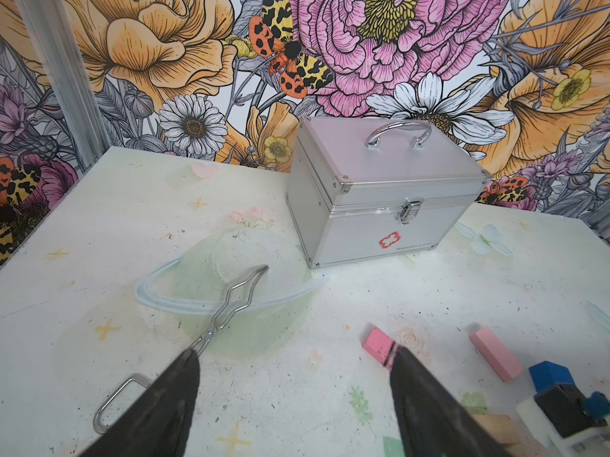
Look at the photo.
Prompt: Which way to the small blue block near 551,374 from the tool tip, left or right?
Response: Going by the photo, right.

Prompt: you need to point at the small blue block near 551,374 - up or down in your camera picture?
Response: Nudge it down.

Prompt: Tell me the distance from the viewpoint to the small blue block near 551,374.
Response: Somewhere near 33.4 centimetres.

